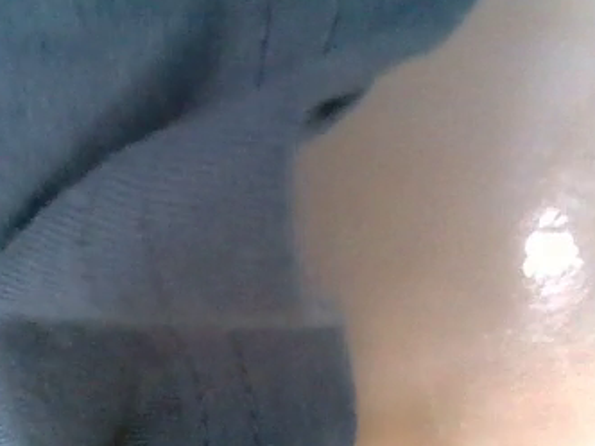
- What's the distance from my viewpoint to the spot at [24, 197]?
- 7.5 cm
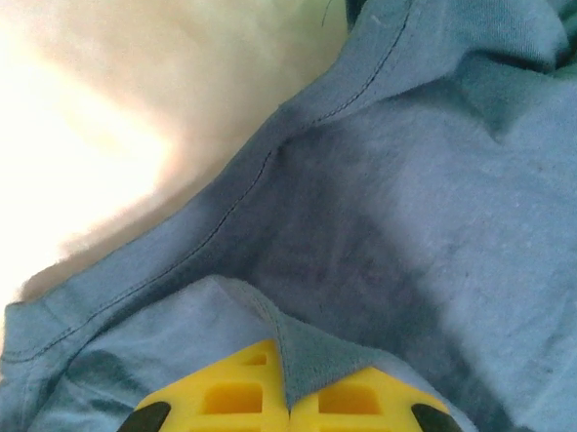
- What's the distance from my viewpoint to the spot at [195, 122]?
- 13.7 cm
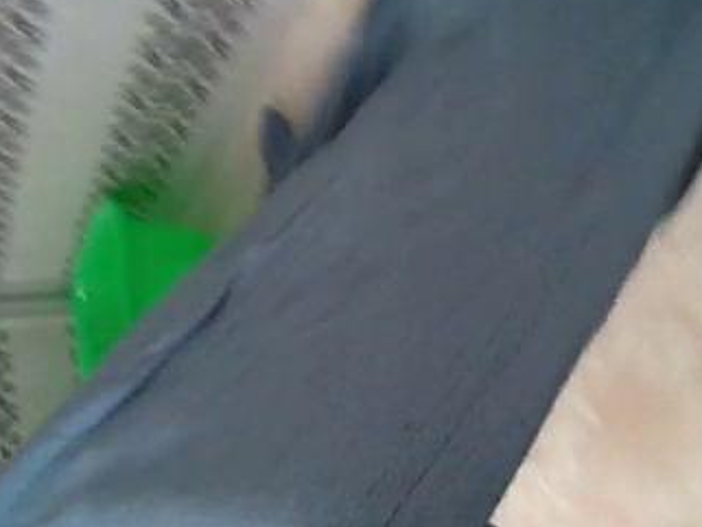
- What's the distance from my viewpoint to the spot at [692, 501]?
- 32.8 cm
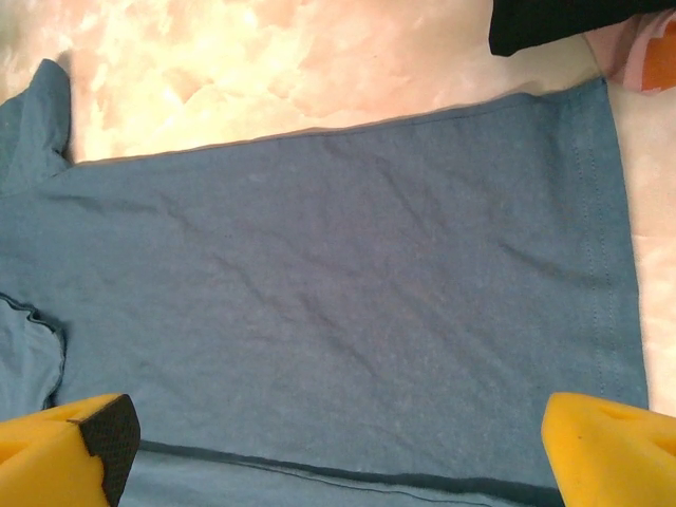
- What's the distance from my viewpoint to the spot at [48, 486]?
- 6.8 cm
